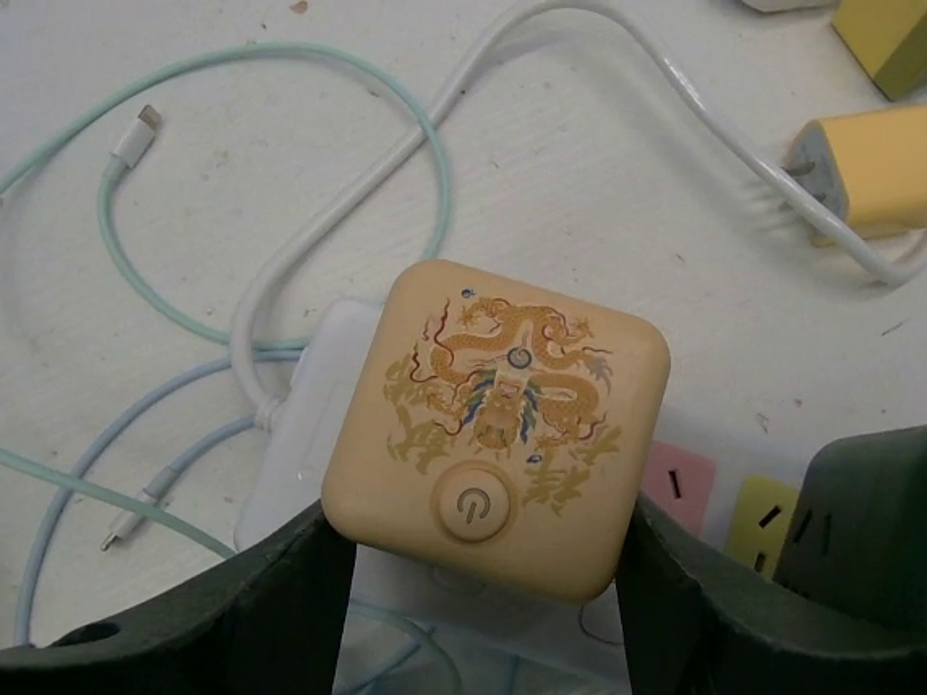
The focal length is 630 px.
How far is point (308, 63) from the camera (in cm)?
23.2
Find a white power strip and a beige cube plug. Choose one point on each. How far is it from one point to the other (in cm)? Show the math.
White power strip: at (694, 481), depth ≈ 20.3 cm
Beige cube plug: at (488, 457), depth ≈ 11.1 cm
Gap across the image ≈ 6.3 cm
Depth gap = 20.3 − 11.1 = 9.2 cm
Distance = √(gap across the image² + depth gap²) = √(6.3² + 9.2²) = 11.2 cm
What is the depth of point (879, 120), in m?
0.216
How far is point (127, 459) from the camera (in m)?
0.196
